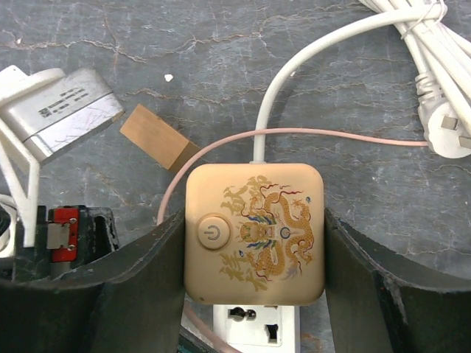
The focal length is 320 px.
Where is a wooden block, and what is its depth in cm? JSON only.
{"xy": [147, 130], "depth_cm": 22.2}
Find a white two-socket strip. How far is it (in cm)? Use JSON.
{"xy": [264, 333], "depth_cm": 18.8}
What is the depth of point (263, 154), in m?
0.226
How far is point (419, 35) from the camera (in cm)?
18.9
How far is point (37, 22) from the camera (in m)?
0.287
